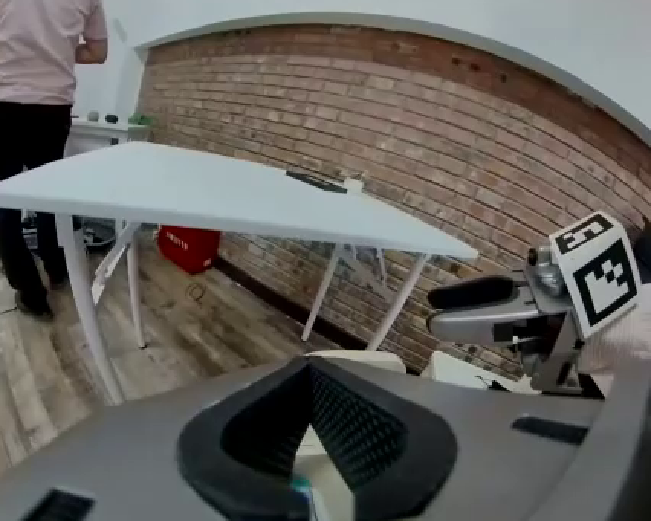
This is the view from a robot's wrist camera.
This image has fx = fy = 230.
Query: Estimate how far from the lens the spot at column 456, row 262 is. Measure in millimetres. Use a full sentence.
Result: The distance between the lens and the spot at column 456, row 262 is 864 mm.
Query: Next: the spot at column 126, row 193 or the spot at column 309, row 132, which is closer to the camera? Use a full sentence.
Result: Out of the spot at column 126, row 193 and the spot at column 309, row 132, closest to the camera is the spot at column 126, row 193.
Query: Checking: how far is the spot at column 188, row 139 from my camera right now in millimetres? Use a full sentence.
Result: Measured from the camera, the spot at column 188, row 139 is 1221 mm away.
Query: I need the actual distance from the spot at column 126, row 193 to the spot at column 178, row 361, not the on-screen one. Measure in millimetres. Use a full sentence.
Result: The spot at column 178, row 361 lies at a distance from the spot at column 126, row 193 of about 827 mm.
